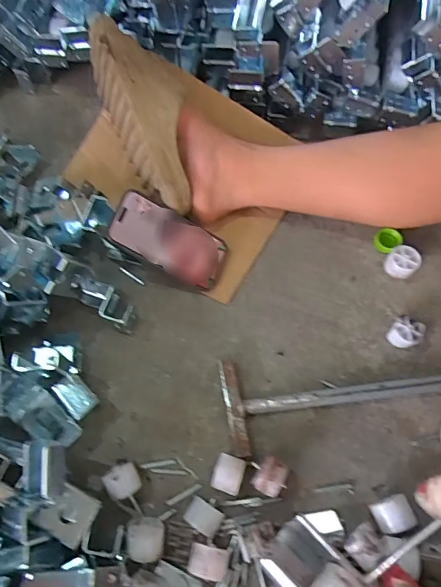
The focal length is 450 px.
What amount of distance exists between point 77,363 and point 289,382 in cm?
24.9

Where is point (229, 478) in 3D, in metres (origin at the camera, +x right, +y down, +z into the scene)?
(0.008, 0.184, 0.458)

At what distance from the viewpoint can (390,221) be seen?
0.556 m

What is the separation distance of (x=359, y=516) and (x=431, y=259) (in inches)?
12.58

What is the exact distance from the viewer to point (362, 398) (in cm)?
50.2

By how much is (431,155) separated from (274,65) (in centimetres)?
23.5

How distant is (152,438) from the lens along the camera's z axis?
50.0 cm

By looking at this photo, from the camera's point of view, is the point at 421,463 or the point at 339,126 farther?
the point at 339,126

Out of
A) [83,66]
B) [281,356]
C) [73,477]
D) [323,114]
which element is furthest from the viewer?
[83,66]

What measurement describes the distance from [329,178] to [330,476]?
1.096 ft

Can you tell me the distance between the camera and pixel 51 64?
673 mm

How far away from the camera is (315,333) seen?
549mm

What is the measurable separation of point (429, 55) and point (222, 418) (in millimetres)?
496

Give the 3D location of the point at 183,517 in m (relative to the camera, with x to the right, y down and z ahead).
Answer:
(-0.037, 0.223, 0.457)

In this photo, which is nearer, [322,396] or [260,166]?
[322,396]

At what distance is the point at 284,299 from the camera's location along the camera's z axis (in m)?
0.567

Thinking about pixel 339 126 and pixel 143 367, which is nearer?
pixel 143 367

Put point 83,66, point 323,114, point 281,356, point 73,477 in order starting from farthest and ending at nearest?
point 83,66, point 323,114, point 281,356, point 73,477

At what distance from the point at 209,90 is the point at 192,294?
0.273m

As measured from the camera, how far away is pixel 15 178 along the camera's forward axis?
25.07 inches

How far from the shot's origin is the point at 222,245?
0.574m

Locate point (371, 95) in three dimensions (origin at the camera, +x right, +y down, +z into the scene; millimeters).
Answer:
(198, -262, 597)

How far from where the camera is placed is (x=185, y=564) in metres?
0.438
